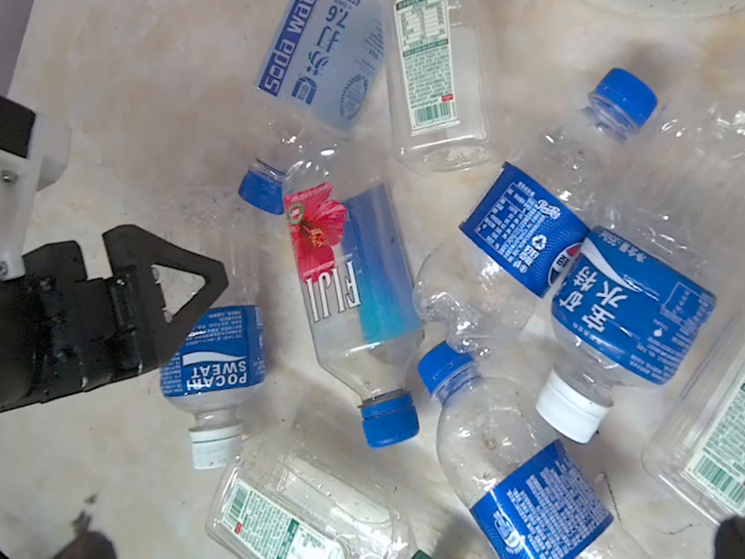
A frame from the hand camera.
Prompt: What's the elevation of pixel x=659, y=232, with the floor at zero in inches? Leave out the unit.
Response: 2.3

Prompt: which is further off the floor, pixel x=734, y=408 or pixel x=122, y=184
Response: pixel x=734, y=408

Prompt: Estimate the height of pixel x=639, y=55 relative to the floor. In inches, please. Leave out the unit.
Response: 0.0

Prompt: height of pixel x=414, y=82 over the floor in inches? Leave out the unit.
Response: 2.3

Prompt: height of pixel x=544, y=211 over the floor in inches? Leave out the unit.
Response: 2.1

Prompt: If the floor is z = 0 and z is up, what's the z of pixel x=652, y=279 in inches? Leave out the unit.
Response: 2.4

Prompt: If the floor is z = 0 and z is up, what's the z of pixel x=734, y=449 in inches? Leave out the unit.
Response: 2.3

